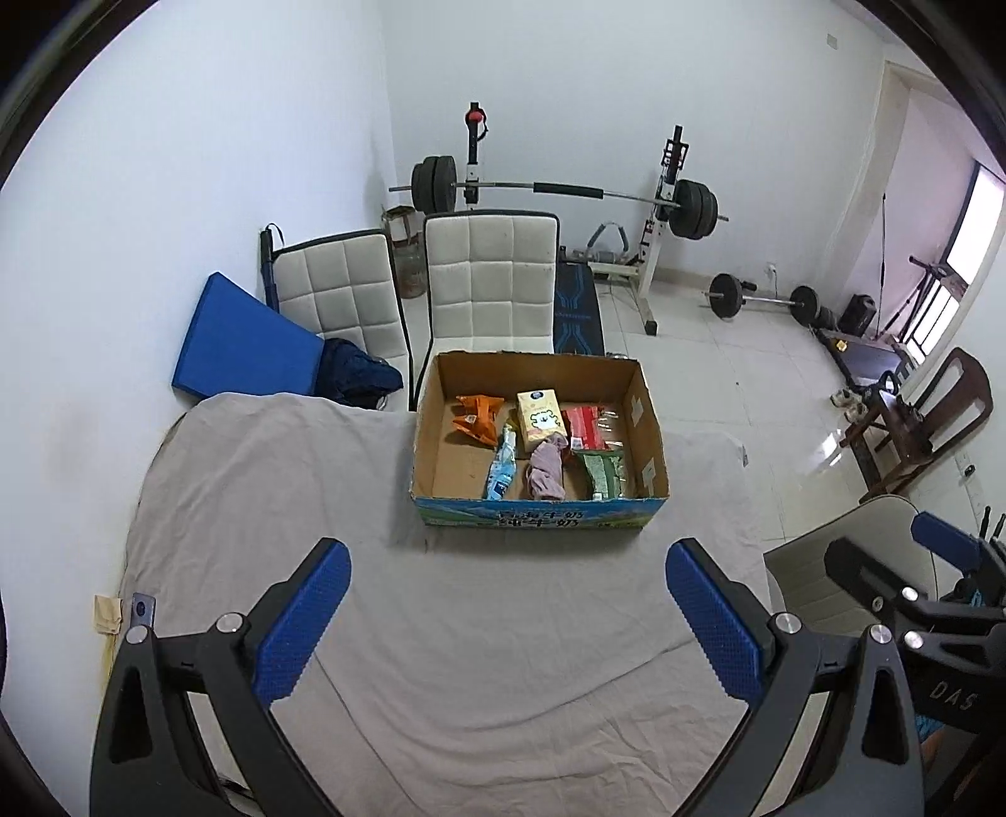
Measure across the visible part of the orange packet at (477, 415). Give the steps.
Real size: about 6.9 cm
Edge pixels: (473, 438), (481, 395)
Apparent size = sqrt((481 - 473)^2 + (438 - 395)^2) = 44 px
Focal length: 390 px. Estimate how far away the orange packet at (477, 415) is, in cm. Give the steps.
Distance from the camera = focal length * real size / apparent size = 390 * 6.9 / 44 = 61.2 cm
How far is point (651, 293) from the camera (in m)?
2.157
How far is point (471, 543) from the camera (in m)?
0.527
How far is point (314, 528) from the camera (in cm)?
52.3
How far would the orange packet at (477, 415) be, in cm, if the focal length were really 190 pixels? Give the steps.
Distance from the camera = focal length * real size / apparent size = 190 * 6.9 / 44 = 29.8 cm
